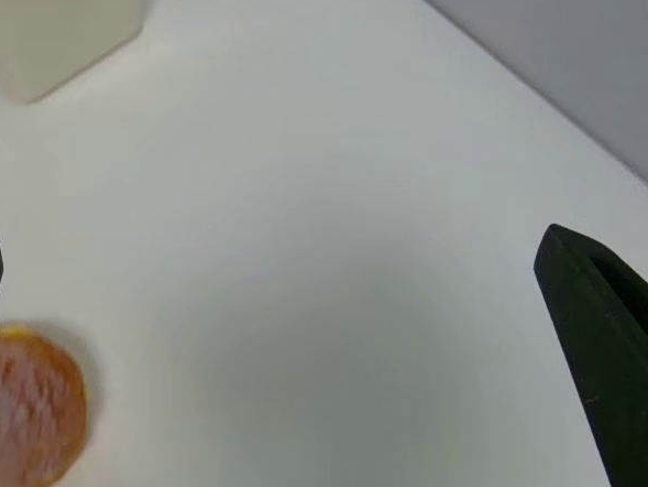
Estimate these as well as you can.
the depth at the spot at pixel (x=106, y=324)? Answer: 33.8 cm from the camera.
Is the camera more than 19 cm away from the spot at pixel (x=350, y=230)? Answer: Yes
Estimate the camera's range to the spot at pixel (x=603, y=337). Answer: Approximately 10.5 cm.
